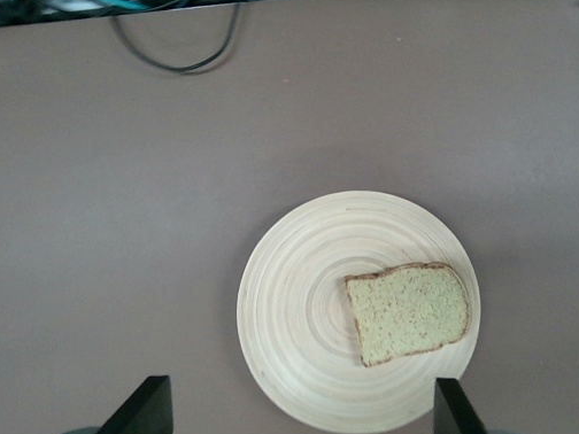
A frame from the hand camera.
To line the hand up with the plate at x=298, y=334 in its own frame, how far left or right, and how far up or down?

It's 3.2 cm to the left and 9.9 cm down.

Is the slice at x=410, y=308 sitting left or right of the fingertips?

Going by the photo, right.

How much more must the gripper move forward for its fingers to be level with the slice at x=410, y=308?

38.5 cm or so.

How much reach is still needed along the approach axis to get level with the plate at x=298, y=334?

39.6 cm in the pointing direction.

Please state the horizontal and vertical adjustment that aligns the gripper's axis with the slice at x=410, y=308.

To line the gripper up with the slice at x=410, y=308 in its own frame, it should move 10.8 cm to the right and 6.2 cm down.

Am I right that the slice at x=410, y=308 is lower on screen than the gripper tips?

No.

